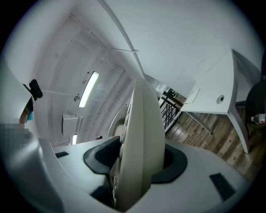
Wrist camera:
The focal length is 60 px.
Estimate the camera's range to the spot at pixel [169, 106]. 3.95 metres
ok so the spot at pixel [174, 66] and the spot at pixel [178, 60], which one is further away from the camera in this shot The spot at pixel [174, 66]
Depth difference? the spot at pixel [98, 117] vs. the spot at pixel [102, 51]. 1.90 metres
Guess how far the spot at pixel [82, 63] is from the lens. 1.33 metres
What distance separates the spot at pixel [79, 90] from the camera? 1.79 metres
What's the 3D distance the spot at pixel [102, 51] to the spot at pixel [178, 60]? 2.27 metres
